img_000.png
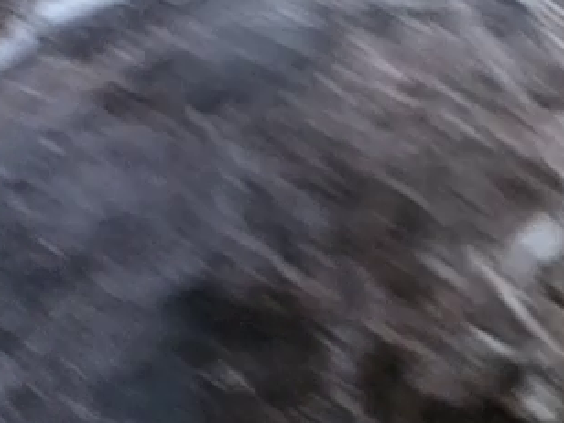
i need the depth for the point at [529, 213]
94 mm
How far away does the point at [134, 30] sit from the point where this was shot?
104 mm
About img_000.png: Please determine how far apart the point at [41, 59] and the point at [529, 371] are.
100 mm
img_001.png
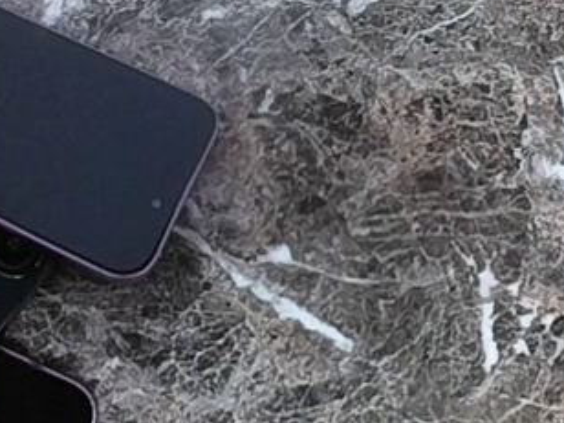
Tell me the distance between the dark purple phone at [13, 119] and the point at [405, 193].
142 mm
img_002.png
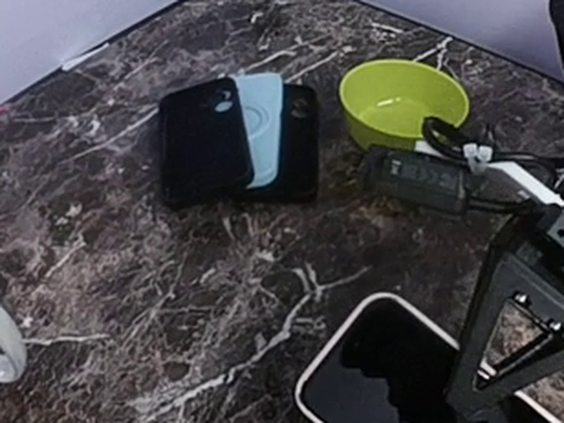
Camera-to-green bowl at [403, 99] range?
575 mm
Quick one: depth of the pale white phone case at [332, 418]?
303 mm
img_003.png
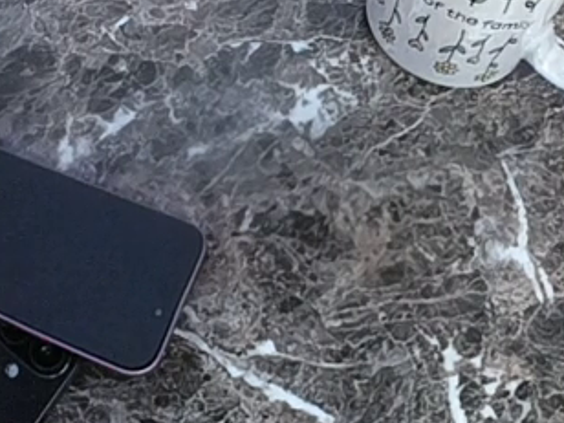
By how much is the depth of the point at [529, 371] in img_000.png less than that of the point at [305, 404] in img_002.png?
211 mm
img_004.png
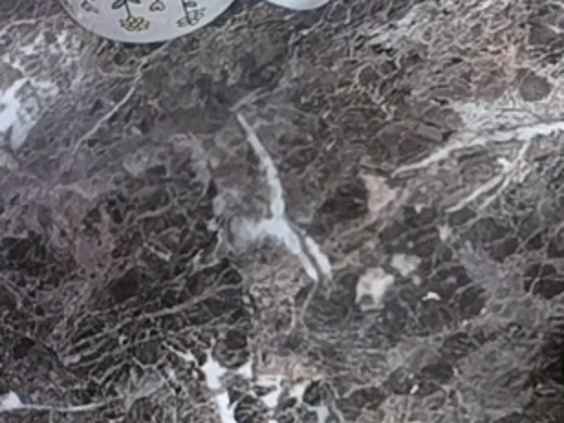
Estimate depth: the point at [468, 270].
233 mm
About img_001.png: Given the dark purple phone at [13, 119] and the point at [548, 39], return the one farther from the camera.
the point at [548, 39]
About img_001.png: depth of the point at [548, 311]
229 mm
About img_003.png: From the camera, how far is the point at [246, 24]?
305 mm
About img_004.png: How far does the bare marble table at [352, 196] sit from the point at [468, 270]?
53 mm
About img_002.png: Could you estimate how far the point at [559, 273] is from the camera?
250 mm
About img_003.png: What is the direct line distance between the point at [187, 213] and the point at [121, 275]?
42 mm
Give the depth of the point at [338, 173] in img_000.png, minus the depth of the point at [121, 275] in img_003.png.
-154 mm
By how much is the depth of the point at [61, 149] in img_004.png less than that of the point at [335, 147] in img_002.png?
321 mm
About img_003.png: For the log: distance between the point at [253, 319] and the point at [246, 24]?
145 mm
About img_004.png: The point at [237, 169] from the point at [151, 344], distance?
73 mm
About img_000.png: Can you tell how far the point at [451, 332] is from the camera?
96 mm
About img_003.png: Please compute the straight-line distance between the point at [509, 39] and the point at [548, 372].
148 mm
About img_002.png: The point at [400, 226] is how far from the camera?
493 mm
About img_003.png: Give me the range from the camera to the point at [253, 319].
263 mm
